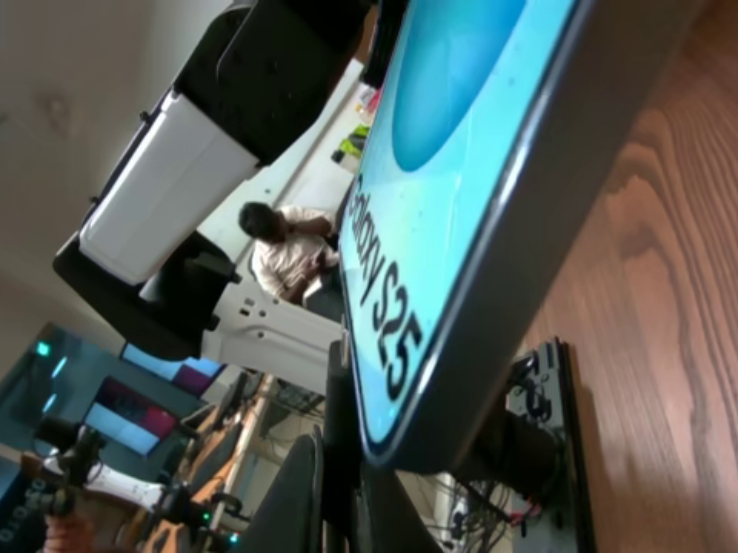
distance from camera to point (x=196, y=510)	128.5 centimeters.
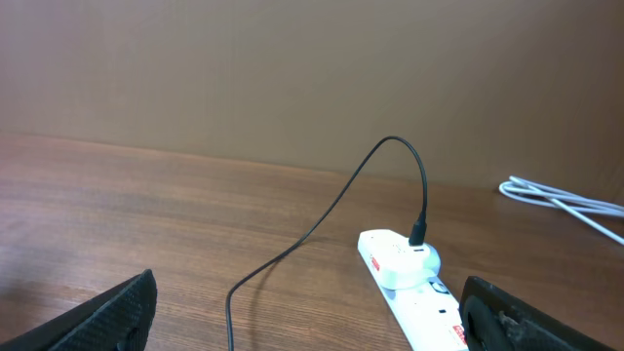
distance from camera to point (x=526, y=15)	48.2 centimeters.
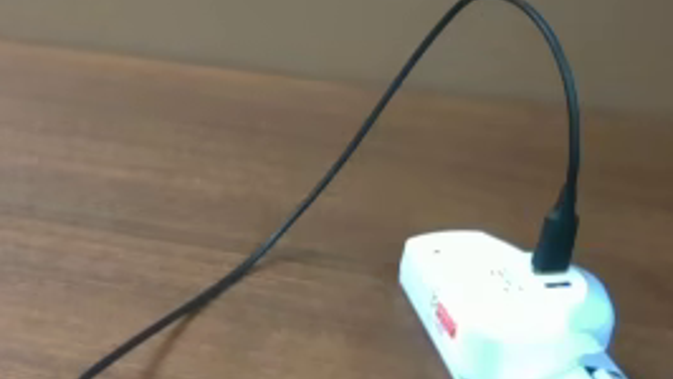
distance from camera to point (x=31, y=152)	48.9 centimeters.
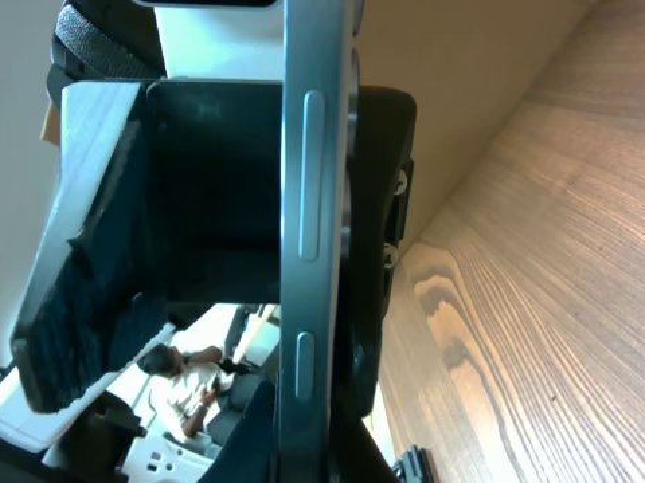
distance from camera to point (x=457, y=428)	54.6 centimeters.
